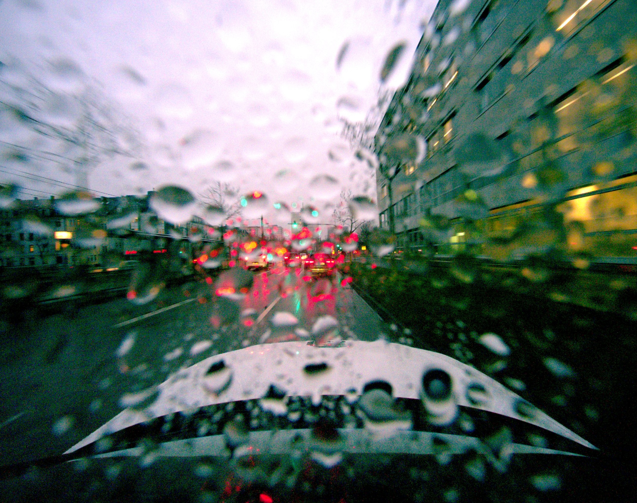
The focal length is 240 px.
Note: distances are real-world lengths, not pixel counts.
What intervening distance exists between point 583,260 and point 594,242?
0.77m

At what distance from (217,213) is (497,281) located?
2261 centimetres

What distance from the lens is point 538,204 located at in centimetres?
1053

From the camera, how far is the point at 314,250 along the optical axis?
13.2 m

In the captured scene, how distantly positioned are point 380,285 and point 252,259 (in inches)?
623

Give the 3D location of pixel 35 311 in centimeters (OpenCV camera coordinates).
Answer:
(-757, 160, 627)

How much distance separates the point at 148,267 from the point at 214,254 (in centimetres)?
823

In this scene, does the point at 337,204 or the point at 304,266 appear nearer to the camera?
the point at 304,266

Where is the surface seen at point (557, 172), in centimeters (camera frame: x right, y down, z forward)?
(924, -300, 936)

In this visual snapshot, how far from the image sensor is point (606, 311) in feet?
11.5

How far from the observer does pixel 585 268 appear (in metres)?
8.46

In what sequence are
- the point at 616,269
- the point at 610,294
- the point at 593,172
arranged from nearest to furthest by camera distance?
the point at 610,294
the point at 616,269
the point at 593,172

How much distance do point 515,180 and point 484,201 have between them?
227cm

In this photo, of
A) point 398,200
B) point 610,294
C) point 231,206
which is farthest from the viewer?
point 398,200

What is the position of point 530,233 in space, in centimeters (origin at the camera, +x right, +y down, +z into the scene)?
(954, -75, 1097)

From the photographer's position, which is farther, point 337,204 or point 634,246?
point 337,204

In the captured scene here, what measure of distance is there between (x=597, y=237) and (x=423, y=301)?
7910 mm

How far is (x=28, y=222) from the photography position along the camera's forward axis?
63076 millimetres

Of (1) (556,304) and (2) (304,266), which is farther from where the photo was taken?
(2) (304,266)

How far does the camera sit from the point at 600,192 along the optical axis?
821cm

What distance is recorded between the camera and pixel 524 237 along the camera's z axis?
37.1 feet

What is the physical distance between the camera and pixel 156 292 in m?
10.0

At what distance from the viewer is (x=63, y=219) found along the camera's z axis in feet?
207
